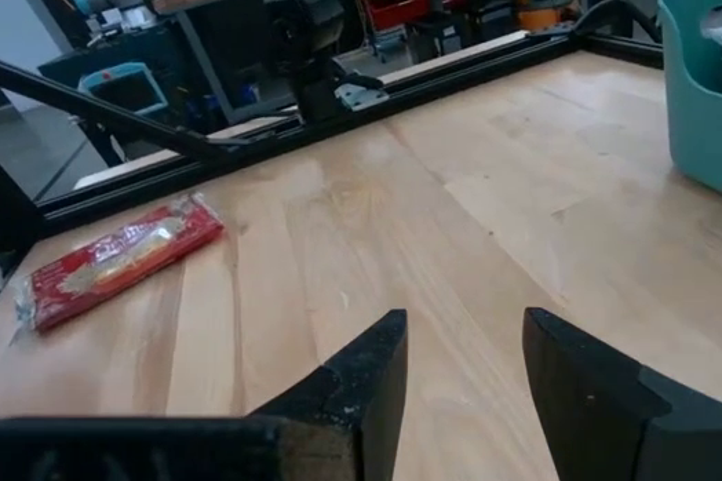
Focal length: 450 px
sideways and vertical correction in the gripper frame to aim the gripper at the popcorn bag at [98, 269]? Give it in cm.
29.2 to the left / 9.7 down
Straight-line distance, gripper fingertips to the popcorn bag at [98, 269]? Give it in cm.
40.1
